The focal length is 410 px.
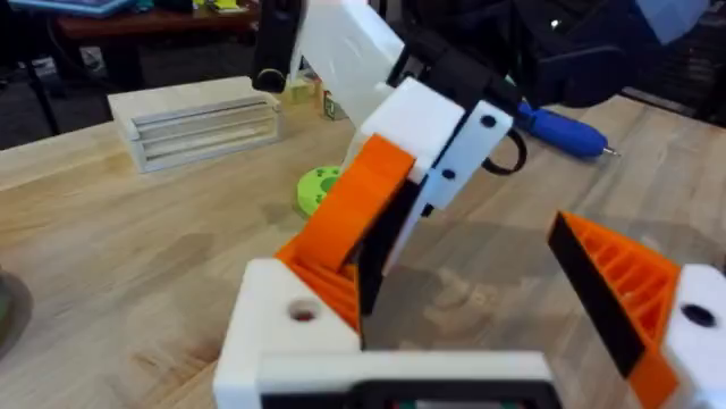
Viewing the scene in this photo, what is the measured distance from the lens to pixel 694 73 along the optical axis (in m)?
1.499

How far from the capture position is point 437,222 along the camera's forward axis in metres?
0.458

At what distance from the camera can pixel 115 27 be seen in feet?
3.995

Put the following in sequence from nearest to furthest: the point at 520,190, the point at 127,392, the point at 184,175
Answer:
the point at 127,392, the point at 184,175, the point at 520,190

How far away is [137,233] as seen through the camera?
0.400 metres

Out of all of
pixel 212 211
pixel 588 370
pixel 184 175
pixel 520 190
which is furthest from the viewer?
pixel 520 190

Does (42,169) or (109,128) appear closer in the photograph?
(42,169)

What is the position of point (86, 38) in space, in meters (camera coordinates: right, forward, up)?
(-0.790, 1.193, 0.492)

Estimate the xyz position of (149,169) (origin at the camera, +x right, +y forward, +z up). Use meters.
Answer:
(-0.244, 0.478, 0.045)

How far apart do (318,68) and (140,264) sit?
0.788 feet

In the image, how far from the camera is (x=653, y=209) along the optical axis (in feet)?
1.716

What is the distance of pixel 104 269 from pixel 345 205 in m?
0.312

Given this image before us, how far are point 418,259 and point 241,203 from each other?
0.199 meters

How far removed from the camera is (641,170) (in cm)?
60.0

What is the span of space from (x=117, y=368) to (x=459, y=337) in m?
0.258

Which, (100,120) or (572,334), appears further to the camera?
(100,120)

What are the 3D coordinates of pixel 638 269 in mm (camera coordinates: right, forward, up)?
(92, 137, -20)

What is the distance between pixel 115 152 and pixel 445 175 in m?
0.447

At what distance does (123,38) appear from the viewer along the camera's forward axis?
49.66 inches

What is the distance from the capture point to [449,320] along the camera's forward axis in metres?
0.352

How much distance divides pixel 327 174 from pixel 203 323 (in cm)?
21.7

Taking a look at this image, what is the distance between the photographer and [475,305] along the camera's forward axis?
0.369 meters

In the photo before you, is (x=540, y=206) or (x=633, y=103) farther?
(x=633, y=103)
